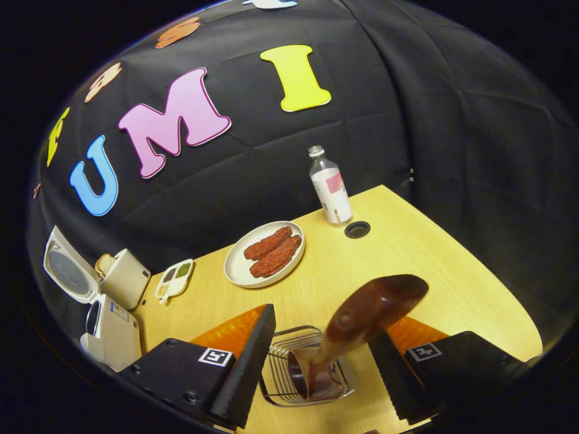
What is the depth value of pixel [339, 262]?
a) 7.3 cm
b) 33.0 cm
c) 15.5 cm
b
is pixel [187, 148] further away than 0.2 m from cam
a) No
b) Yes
b
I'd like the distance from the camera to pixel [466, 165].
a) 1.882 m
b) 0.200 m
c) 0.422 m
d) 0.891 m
c
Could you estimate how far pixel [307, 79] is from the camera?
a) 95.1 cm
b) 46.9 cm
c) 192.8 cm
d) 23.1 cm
b
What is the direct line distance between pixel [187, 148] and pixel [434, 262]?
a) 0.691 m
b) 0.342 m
a
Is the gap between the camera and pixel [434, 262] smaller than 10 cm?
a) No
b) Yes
a
